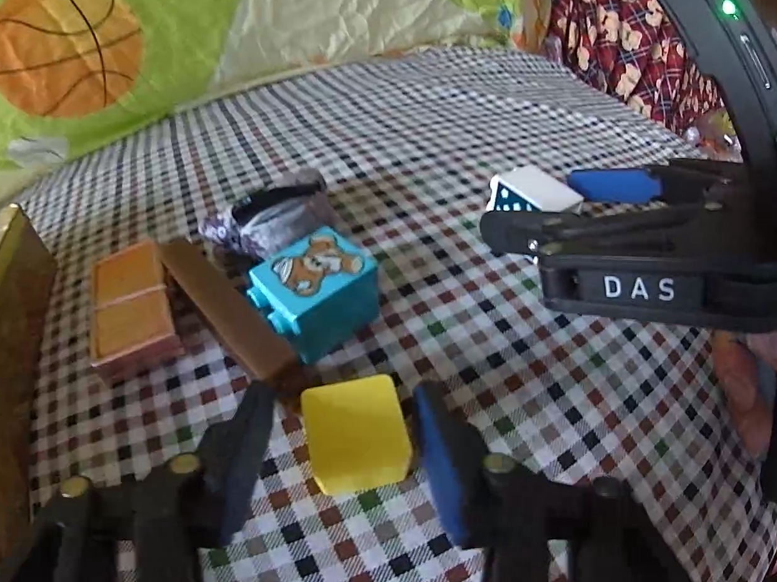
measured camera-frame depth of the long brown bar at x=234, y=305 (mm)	140
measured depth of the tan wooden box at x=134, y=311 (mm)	152
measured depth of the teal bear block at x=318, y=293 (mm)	131
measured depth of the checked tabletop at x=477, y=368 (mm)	140
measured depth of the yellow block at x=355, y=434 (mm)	103
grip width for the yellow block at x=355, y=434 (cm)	3
